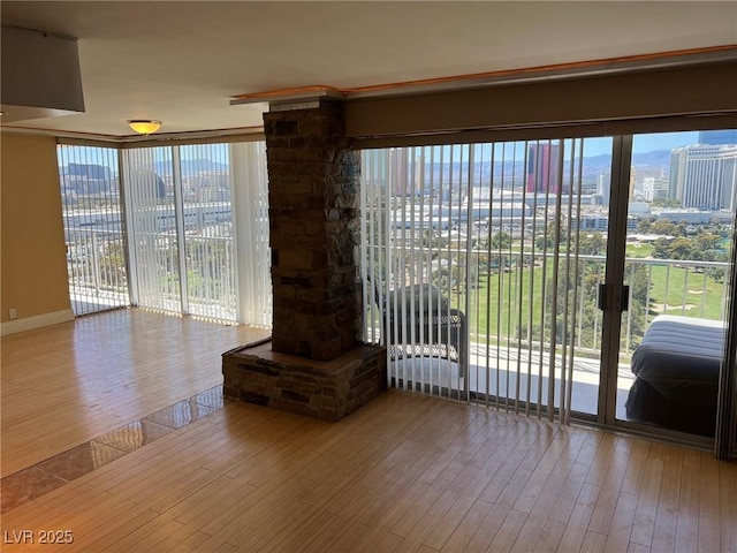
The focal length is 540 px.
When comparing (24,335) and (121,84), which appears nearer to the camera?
(121,84)

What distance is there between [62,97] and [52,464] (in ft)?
7.20

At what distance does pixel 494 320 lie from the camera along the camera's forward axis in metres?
3.86

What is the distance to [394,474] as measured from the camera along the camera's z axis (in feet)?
10.2

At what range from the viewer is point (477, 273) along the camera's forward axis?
3.88 m

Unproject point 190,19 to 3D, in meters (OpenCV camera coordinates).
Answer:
(-0.70, -1.01, 2.13)

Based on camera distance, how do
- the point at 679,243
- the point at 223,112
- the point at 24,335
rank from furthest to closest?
1. the point at 24,335
2. the point at 223,112
3. the point at 679,243

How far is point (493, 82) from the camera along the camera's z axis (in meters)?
3.25

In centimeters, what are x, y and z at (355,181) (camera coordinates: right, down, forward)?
(-10, -74, 419)

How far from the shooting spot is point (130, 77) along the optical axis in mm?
3227

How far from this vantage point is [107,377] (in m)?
4.75

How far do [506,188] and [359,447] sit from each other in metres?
1.95

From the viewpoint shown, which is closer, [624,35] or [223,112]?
[624,35]

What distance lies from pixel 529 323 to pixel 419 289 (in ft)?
2.79

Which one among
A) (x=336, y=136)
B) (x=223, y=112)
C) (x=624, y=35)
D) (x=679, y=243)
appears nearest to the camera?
(x=624, y=35)

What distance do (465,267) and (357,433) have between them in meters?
1.39

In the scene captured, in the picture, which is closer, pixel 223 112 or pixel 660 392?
pixel 660 392

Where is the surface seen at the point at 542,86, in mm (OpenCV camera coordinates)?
(1039, -1129, 3225)

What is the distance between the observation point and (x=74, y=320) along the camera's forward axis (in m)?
6.73

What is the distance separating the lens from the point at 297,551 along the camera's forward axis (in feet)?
8.10

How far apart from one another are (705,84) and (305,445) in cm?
306

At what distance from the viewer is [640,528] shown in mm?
2604

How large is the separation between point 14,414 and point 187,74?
2.84m
